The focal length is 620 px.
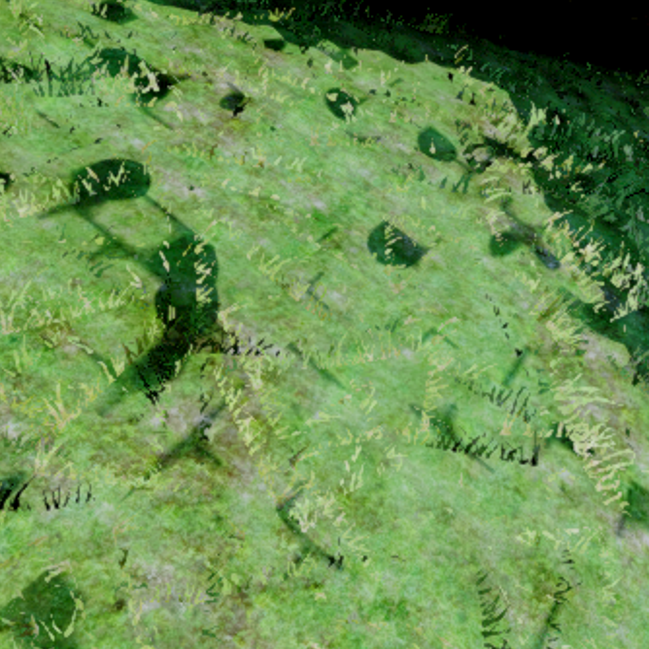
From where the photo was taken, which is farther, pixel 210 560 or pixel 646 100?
pixel 646 100

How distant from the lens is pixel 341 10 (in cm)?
447

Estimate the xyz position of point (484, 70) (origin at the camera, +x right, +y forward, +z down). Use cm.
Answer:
(126, 458, -199)

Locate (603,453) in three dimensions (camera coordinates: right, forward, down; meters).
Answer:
(1.27, 2.75, 0.58)

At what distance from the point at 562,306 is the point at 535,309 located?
0.47 feet

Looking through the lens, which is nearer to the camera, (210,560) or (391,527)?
(210,560)

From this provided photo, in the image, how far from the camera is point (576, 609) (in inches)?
92.2

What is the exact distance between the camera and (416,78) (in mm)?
4227

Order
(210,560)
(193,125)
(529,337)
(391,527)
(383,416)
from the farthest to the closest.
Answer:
(193,125) > (529,337) > (383,416) > (391,527) > (210,560)

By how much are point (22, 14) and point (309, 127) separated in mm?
1663

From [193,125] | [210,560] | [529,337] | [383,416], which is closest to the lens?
[210,560]

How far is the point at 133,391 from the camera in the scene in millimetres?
2405

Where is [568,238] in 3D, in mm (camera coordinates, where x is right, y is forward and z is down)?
(1422, 3441, -506)

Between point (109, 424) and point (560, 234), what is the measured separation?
251 cm

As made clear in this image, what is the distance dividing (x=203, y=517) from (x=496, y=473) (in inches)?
46.1

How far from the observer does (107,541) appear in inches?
83.1

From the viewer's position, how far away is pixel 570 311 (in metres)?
3.26

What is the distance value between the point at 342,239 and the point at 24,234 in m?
1.39

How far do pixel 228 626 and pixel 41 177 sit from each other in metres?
2.01

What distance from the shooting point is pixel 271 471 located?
2.36 meters

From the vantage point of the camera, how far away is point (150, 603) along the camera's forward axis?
2043 millimetres

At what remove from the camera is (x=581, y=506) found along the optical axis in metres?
2.59

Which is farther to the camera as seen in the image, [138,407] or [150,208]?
[150,208]
